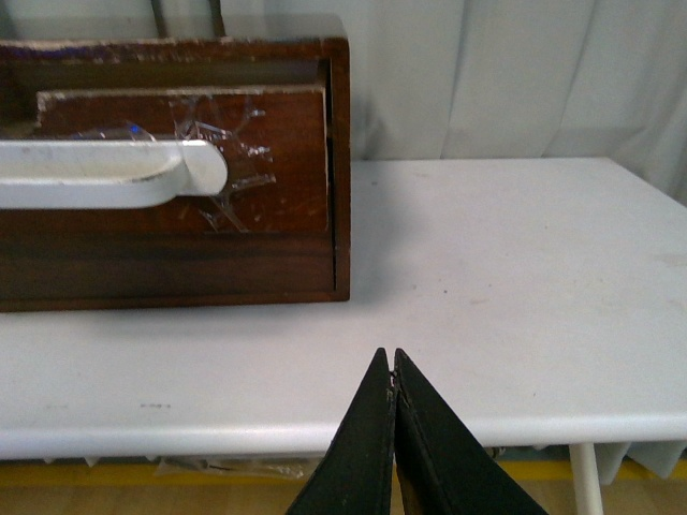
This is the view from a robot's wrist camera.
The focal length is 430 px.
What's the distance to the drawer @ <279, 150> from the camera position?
About 231 mm.
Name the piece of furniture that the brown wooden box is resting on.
a white table
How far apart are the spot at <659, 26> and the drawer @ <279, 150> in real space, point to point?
Somewhere around 597 mm.
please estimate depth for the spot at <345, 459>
That's 66 mm.
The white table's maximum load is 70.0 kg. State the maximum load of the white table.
The white table's maximum load is 70.0 kg.
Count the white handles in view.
There is one white handle in view.
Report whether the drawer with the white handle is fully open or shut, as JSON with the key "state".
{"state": "shut"}
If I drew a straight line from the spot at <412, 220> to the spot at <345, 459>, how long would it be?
Roughly 463 mm in a straight line.
